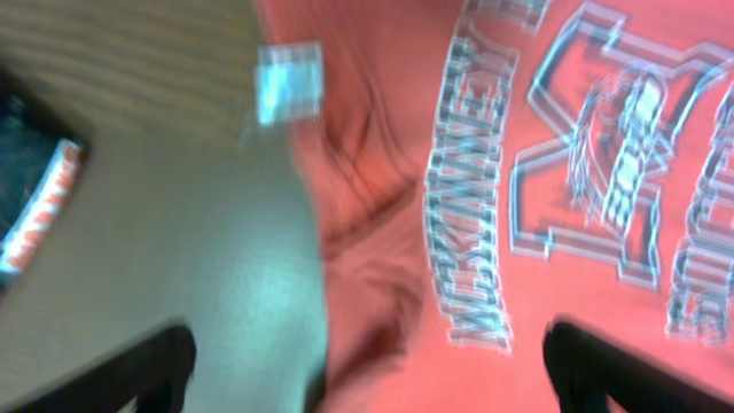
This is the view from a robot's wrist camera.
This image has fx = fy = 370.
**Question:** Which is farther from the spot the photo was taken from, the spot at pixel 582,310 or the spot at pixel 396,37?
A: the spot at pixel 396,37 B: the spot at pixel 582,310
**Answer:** B

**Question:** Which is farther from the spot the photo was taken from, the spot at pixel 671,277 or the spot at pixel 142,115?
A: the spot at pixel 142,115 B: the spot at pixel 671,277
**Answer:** B

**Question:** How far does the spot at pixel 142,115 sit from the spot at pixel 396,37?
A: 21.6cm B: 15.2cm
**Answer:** B

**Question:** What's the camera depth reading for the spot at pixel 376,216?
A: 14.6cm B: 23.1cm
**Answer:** B

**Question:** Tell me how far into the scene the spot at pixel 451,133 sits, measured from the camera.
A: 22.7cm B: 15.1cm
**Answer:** A

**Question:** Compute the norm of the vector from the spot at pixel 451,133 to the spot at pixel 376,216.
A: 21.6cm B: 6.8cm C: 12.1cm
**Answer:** B

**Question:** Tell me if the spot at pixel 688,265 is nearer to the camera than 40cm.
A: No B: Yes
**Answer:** B

